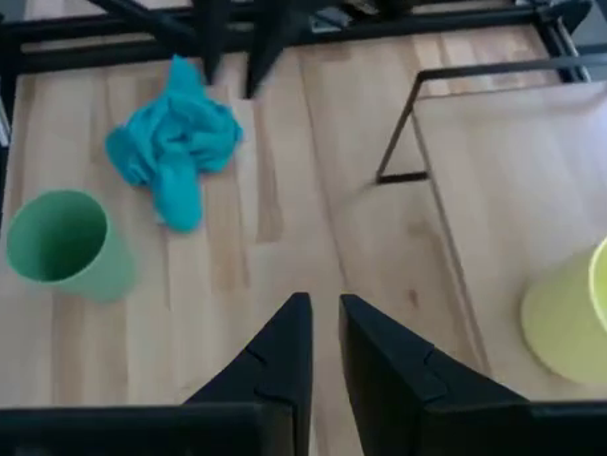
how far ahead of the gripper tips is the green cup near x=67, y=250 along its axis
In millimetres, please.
291 millimetres
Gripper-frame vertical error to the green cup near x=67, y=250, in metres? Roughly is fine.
Down 0.10 metres
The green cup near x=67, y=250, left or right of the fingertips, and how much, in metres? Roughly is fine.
Left 0.23 metres
